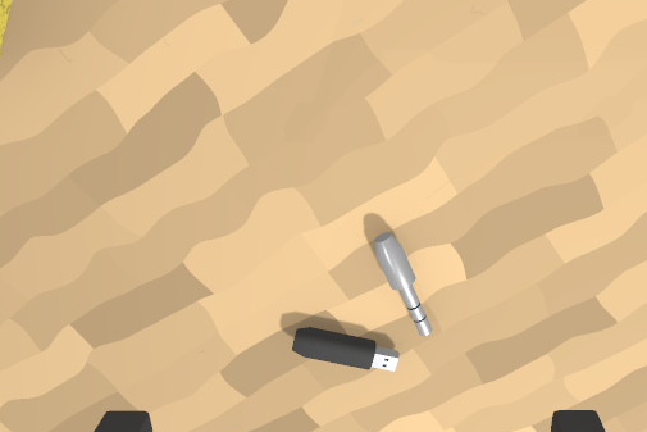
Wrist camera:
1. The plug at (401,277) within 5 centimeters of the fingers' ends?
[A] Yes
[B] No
B
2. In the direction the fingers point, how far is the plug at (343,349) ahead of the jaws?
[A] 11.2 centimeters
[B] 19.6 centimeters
A
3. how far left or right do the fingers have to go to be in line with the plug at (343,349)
left by 1.2 centimeters
